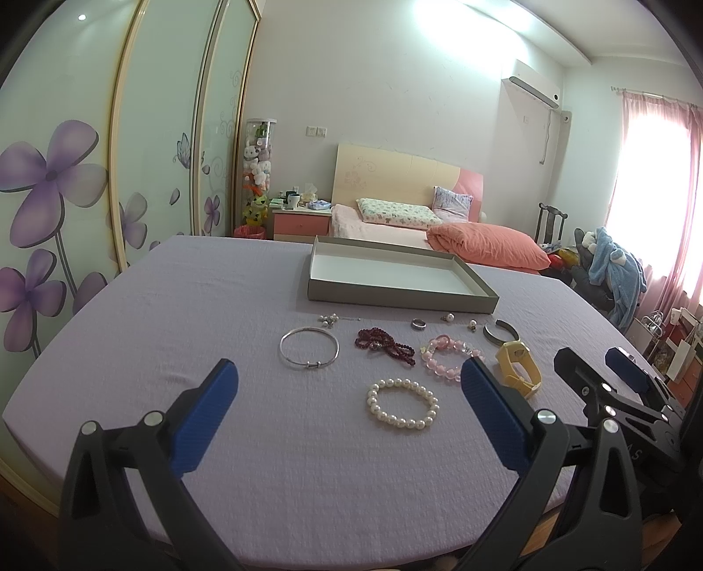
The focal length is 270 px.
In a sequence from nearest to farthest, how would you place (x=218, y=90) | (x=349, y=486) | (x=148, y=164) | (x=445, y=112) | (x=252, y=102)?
(x=349, y=486) < (x=148, y=164) < (x=218, y=90) < (x=252, y=102) < (x=445, y=112)

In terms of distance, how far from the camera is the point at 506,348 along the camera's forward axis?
0.30 metres

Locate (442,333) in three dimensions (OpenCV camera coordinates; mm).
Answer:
(132, 67, 371)

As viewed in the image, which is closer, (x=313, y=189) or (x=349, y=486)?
(x=349, y=486)

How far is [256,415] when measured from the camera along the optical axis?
0.21m

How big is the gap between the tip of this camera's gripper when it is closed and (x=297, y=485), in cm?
12.7

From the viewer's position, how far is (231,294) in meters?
0.38

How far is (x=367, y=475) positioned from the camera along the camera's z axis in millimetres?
177

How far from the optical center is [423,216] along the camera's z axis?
2061mm

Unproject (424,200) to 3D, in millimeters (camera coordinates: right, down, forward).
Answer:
(689, -805, 2372)

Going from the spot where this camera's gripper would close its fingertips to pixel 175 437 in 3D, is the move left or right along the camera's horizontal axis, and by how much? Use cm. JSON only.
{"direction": "left", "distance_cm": 5.1}

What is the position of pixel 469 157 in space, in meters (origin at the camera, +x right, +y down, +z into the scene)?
(1.187, -1.293, 2.284)

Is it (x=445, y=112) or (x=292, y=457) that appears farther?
(x=445, y=112)

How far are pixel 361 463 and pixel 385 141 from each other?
2453 millimetres

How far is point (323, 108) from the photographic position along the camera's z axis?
1.95 metres

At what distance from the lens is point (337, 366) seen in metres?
0.29

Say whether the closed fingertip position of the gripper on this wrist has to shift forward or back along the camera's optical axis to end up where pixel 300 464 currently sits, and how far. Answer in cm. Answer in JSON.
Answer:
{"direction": "forward", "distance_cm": 4.8}

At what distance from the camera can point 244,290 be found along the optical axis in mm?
395

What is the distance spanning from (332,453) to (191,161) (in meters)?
1.62

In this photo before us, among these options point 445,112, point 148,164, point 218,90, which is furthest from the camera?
point 445,112

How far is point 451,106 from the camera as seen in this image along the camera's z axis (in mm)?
2021

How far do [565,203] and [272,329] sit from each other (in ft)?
11.18

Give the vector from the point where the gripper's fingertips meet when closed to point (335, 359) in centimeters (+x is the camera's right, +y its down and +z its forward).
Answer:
(-1.7, 4.7, 16.7)

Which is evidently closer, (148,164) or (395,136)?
(148,164)

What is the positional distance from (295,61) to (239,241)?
2169mm

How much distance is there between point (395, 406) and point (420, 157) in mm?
2459

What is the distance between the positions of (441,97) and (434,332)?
2553 mm
